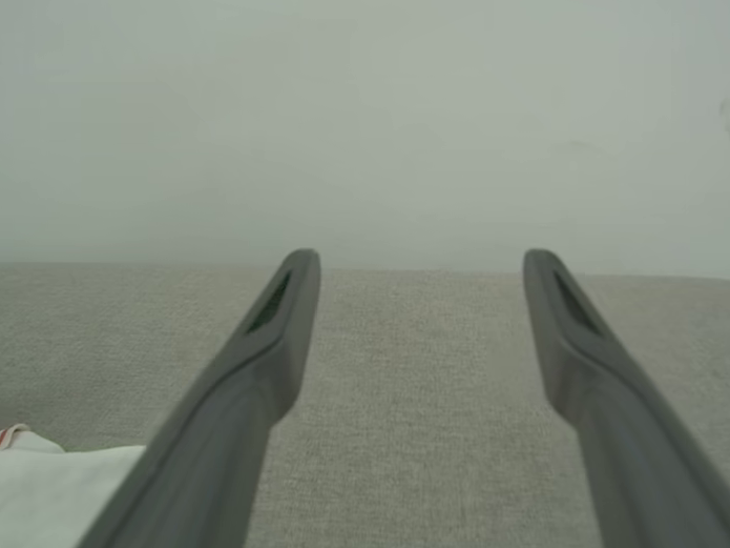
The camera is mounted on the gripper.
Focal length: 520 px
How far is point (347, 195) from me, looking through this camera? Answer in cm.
Roughly 60.0 centimetres.
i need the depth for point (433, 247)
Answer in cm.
That's 61.8 centimetres.
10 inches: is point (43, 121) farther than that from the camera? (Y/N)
Y
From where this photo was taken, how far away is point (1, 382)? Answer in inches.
About 12.8 inches.
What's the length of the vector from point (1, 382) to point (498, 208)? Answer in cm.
About 47.6 centimetres.
